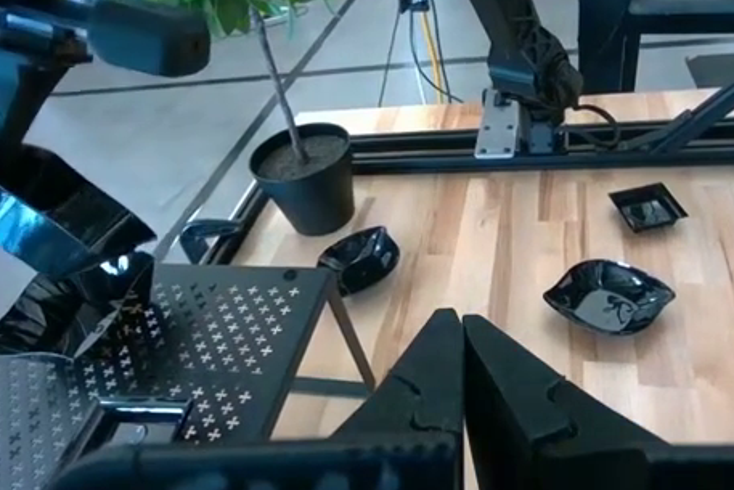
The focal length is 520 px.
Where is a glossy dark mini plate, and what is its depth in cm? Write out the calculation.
Pixel: (609, 296)
Edge pixels: (561, 279), (656, 315)
Span in the image = sqrt((656 - 561)^2 + (315 - 279)^2) = 102 px
Actual span ≈ 8.6 cm
Distance from the camera = focal length * actual span / span in the image = 520 * 8.6 / 102 = 43.8 cm
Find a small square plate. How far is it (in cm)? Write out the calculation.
Pixel: (648, 206)
Edge pixels: (620, 213), (676, 201)
Span in the image = sqrt((676 - 620)^2 + (213 - 201)^2) = 57 px
Actual span ≈ 6.2 cm
Distance from the camera = focal length * actual span / span in the image = 520 * 6.2 / 57 = 56.6 cm
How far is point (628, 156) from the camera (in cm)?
61.8
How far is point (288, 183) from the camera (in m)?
0.568
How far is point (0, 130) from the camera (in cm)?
26.0
